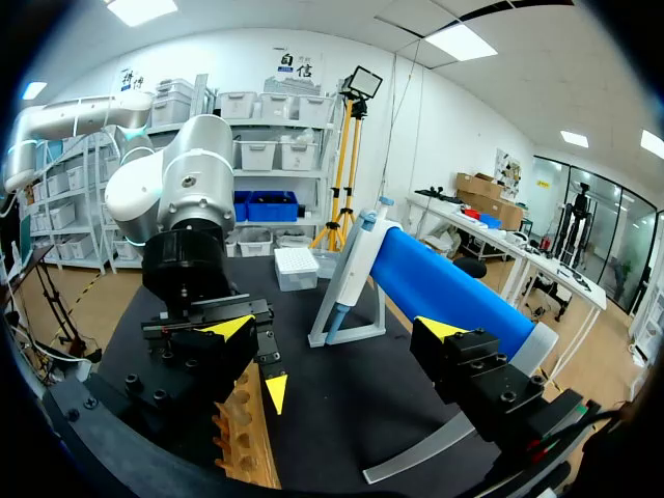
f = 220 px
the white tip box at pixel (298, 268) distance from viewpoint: 554mm
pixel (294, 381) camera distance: 314mm
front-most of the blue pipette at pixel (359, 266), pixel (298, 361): the blue pipette at pixel (359, 266)
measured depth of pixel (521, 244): 1190mm
